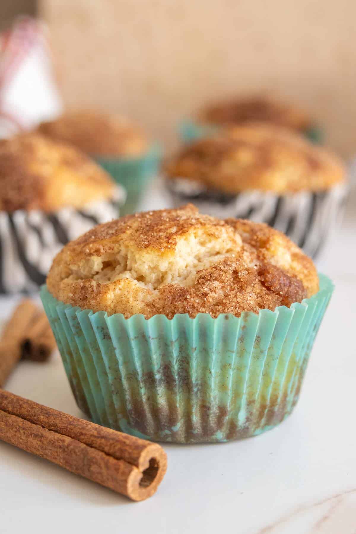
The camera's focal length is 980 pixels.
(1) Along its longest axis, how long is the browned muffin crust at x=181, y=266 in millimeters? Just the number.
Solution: 63
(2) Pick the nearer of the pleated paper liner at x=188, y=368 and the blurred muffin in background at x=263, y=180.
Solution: pleated paper liner
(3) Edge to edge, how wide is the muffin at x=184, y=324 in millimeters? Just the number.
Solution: 64
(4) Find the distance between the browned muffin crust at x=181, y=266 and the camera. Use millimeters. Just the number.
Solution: 232
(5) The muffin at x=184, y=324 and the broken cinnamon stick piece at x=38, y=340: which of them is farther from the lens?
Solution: broken cinnamon stick piece
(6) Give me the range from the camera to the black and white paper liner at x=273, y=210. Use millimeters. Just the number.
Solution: 368
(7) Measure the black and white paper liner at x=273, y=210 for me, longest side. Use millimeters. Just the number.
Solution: 66
